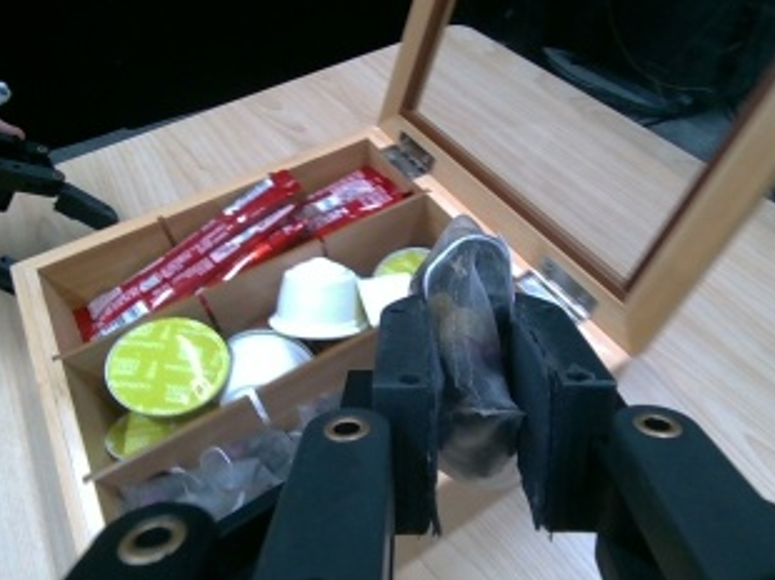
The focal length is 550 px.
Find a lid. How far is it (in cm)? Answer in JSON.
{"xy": [171, 356], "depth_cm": 25.4}
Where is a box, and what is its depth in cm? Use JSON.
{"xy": [623, 293], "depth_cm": 24.4}
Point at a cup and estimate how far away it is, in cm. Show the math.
Pixel: (318, 308)
Edges: (278, 298), (358, 298)
Span in pixels = 358 − 278 = 80 px
Real span ≈ 4.1 cm
Distance = focal length × real span / span in pixels = 550 × 4.1 / 80 = 28.2 cm
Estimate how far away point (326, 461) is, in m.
0.064
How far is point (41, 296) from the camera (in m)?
0.275
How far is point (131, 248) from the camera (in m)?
0.310
